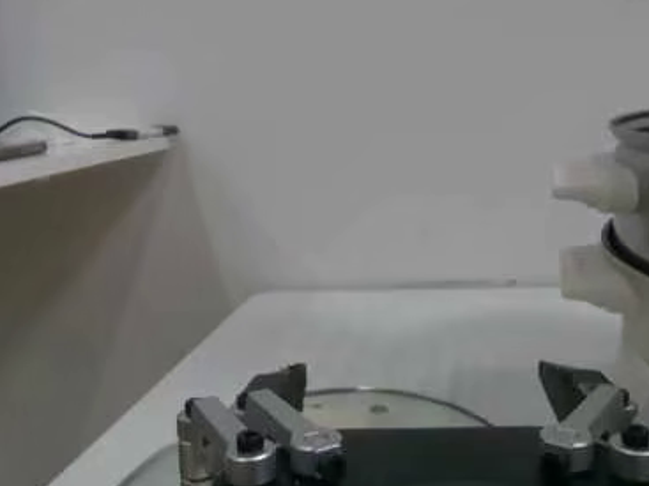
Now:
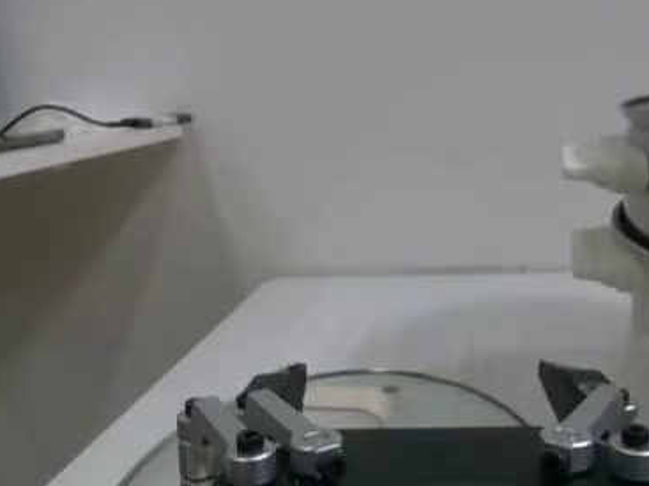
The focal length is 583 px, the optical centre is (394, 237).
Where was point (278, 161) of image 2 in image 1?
[265, 174]
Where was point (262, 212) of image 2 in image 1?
[249, 226]
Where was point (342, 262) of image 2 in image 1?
[329, 276]
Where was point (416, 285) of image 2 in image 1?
[404, 300]
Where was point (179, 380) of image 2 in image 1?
[161, 399]
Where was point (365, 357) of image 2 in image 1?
[352, 375]
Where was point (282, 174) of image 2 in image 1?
[269, 187]
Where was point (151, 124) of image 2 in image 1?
[136, 136]
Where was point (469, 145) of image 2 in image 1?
[458, 159]
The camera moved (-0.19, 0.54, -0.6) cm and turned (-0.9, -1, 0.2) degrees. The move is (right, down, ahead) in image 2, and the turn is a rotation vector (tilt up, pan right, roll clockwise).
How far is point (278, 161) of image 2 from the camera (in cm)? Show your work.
Same point in image 1: (265, 174)
Lens distortion: small
With the camera's turn undone = (265, 174) rotated by (0.9, 1, -0.2) degrees = (275, 165)
Parallax in y = 165 - 161 = 4 px, too small to triangulate
Depth by eye ≈ 73.1 cm
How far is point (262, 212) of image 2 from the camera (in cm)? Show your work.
Same point in image 1: (249, 226)
Lens distortion: small
With the camera's turn undone = (249, 226) rotated by (0.9, 1, -0.2) degrees = (260, 217)
Parallax in y = 217 - 212 = 5 px, too small to triangulate
Depth by eye ≈ 75.4 cm
